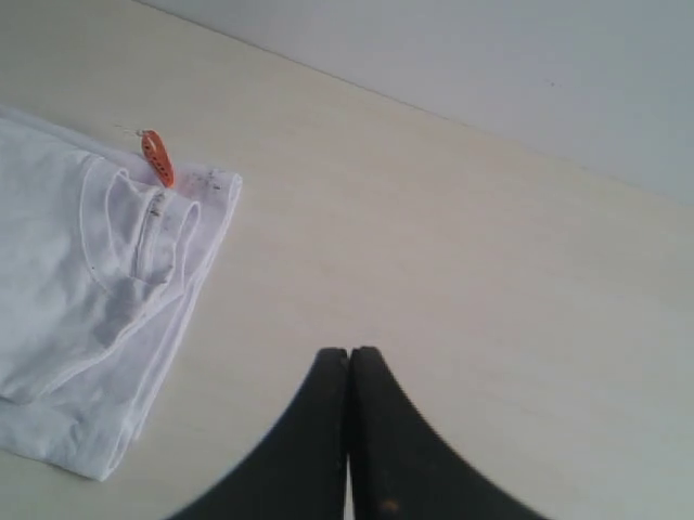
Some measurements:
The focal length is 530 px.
Q: Give me the depth of the white T-shirt at pixel (x=87, y=293).
A: That's 364 mm.
Q: Please tell me the depth of the spot at (x=413, y=468) as seen from the camera.
A: It's 72 mm away.
Q: Depth of the spot at (x=53, y=48) from the viewer?
A: 494 mm from the camera.
Q: Next, the distance between the white T-shirt at pixel (x=87, y=293) and the spot at (x=413, y=468).
A: They're about 346 mm apart.
Q: Tell me how far into the scene the spot at (x=142, y=494) sits, measured from the camera.
A: 313 mm or so.
Q: What distance separates the spot at (x=572, y=427) from the camera?
A: Approximately 408 mm.
Q: Tell me the distance between the camera and the spot at (x=338, y=86).
A: It's 564 mm away.
Q: How far apart are the spot at (x=142, y=494) and the spot at (x=181, y=95) in real space, point to point?
A: Around 340 mm, point to point.
